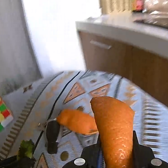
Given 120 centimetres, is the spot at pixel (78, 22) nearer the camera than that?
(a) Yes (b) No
a
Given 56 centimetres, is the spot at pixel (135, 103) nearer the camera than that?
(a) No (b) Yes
b
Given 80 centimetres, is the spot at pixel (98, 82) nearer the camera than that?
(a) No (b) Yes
b
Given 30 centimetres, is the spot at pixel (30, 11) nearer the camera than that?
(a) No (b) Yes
a
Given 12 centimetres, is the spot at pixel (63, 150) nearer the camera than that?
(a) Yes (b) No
b
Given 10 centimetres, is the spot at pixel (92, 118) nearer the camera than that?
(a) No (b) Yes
a
